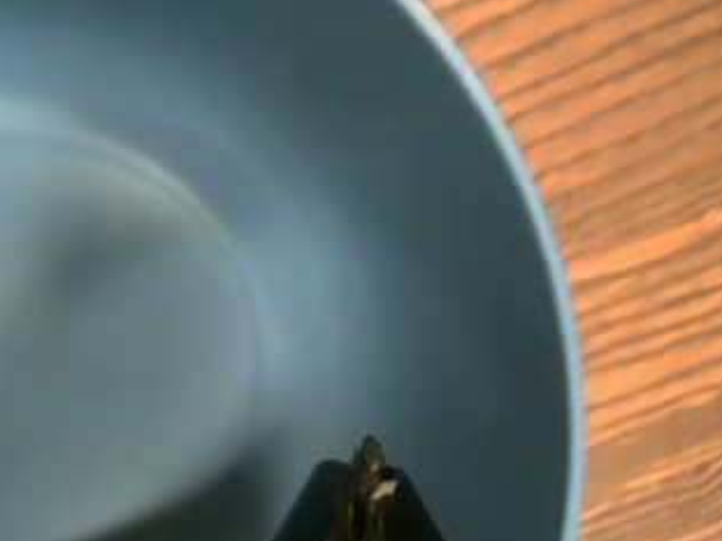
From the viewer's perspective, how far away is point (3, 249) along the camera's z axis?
15.2 cm

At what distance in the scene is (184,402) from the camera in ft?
0.526

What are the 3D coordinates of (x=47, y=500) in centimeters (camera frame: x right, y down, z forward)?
(-6.4, 4.7, 15.7)

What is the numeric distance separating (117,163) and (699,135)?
173 mm

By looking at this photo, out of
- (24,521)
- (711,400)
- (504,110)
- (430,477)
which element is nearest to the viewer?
(430,477)

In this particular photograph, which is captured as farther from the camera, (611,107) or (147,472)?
(611,107)

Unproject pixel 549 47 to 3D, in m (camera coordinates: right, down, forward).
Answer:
(0.055, -0.065, 0.215)

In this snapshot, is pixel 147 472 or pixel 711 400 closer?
pixel 147 472

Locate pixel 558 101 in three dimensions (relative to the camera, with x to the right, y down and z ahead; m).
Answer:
(0.057, -0.049, 0.217)

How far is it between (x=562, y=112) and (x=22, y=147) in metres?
0.145

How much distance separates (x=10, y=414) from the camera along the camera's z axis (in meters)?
0.155

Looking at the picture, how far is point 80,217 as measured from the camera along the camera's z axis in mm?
153

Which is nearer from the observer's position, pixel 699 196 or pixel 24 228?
pixel 24 228

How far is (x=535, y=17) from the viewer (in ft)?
0.700

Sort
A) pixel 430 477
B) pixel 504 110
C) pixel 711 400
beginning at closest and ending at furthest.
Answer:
pixel 430 477
pixel 504 110
pixel 711 400

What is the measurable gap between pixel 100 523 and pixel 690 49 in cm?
20.7

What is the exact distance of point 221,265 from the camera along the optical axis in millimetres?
158

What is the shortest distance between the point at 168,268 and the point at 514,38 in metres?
0.120

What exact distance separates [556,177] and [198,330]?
115 mm

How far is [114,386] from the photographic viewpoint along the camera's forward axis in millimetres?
159

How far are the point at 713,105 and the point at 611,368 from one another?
3.44 inches

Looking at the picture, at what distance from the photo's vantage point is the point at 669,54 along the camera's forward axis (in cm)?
22.5

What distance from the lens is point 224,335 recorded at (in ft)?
0.526
